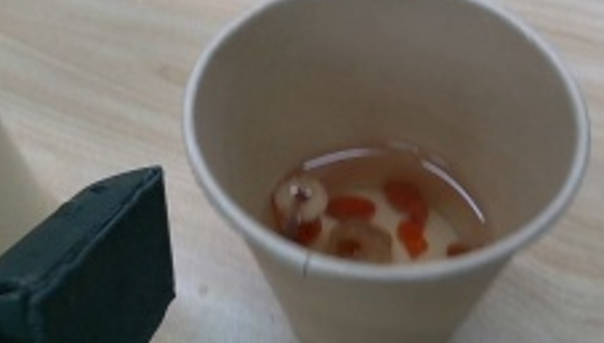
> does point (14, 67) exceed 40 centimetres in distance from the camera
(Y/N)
N
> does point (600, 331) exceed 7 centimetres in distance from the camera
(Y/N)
Y
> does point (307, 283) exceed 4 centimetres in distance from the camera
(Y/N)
Y
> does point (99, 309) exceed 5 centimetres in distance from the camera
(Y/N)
Y
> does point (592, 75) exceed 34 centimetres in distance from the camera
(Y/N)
N
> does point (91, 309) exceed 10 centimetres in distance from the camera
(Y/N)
N
